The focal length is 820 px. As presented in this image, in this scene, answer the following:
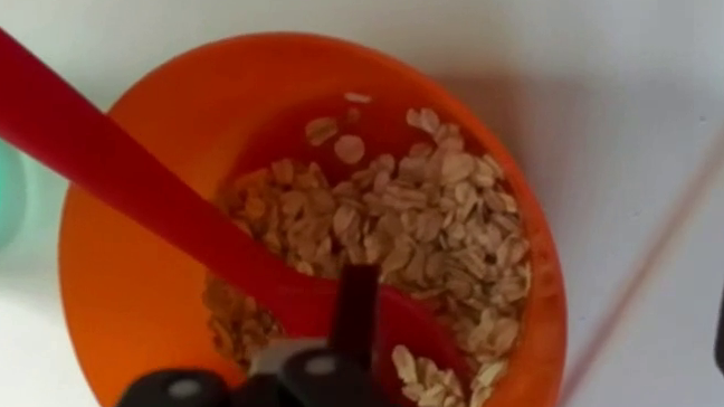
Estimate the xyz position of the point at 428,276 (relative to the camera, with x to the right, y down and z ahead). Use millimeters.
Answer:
(17, 18, 205)

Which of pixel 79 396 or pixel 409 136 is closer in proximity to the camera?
pixel 409 136

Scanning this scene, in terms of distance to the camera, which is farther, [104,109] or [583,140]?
[104,109]

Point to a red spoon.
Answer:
[44, 105]

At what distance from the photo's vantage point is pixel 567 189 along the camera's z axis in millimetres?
200

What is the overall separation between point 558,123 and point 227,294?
0.310ft

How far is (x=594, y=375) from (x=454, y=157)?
67 millimetres

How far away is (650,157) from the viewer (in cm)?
19.3

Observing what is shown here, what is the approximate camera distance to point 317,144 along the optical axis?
212 millimetres

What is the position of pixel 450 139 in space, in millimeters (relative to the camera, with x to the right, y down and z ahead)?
(22, -16, 199)

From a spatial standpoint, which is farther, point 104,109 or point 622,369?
point 104,109

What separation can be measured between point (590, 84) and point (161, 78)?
100 millimetres

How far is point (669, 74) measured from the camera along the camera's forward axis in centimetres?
18.8

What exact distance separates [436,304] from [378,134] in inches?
1.78

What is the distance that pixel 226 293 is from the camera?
0.702 ft

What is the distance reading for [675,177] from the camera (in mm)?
192

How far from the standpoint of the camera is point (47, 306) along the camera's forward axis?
0.259 m

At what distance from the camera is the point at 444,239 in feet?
0.667
